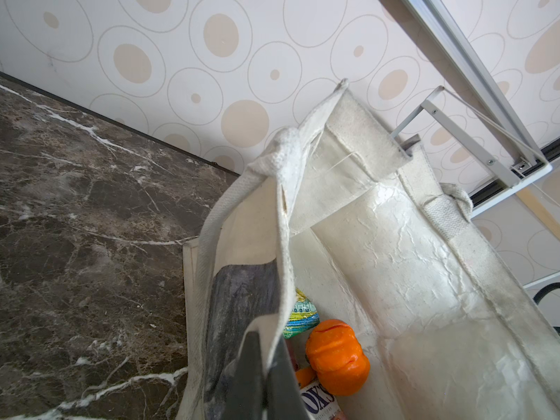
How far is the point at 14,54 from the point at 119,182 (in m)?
0.256

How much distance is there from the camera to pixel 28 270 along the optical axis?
226mm

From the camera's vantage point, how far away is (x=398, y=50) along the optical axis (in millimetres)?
461

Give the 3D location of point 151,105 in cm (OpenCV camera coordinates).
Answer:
(-25.0, -19.0, 43.6)

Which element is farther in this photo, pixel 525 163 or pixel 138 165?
pixel 525 163

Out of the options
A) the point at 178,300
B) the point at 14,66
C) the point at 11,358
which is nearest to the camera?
the point at 11,358

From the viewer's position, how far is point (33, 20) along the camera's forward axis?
0.319 meters

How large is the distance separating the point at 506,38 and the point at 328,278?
55.0cm

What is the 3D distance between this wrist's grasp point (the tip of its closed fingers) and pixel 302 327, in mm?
202

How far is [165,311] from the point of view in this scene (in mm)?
286

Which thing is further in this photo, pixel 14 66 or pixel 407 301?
pixel 14 66

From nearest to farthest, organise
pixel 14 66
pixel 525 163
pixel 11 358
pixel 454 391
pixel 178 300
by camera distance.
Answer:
pixel 11 358 → pixel 454 391 → pixel 178 300 → pixel 14 66 → pixel 525 163

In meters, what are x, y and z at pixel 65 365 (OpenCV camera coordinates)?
(-0.203, 0.138, 0.205)

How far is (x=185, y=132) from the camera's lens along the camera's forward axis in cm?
48.9

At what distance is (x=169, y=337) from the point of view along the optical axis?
273 mm

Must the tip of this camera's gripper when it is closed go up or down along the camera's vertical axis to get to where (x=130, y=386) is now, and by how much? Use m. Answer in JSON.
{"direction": "down", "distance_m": 0.116}

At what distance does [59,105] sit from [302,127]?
43.8cm

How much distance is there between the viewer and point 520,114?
617 millimetres

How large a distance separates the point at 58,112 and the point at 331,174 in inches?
17.24

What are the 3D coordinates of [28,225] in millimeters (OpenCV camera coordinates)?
(-288, 16, 246)

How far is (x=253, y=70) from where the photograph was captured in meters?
0.436

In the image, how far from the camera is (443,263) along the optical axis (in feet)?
0.831

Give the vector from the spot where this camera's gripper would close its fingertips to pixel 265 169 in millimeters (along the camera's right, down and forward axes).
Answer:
(1, -69, 20)

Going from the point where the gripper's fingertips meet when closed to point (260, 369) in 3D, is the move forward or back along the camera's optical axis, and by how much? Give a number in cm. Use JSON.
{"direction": "back", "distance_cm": 2.2}

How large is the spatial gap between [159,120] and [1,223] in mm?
297

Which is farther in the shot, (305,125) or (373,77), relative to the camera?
(373,77)

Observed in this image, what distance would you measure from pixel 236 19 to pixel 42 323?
1.490 feet
